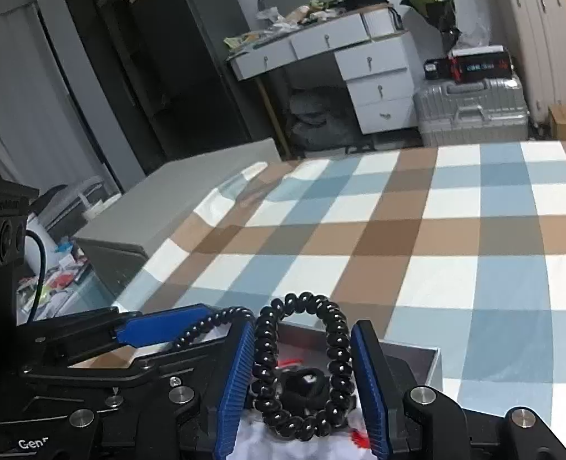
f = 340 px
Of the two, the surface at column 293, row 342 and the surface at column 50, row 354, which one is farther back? surface at column 293, row 342
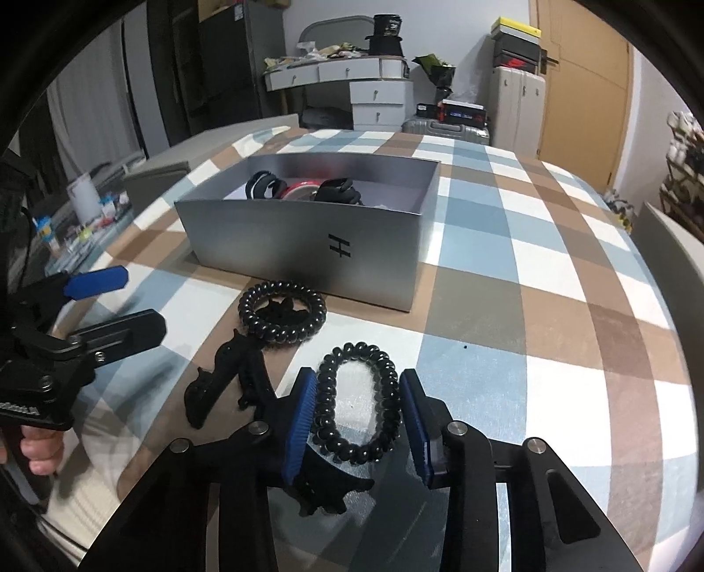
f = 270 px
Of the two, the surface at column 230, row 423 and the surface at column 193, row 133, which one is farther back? surface at column 193, row 133
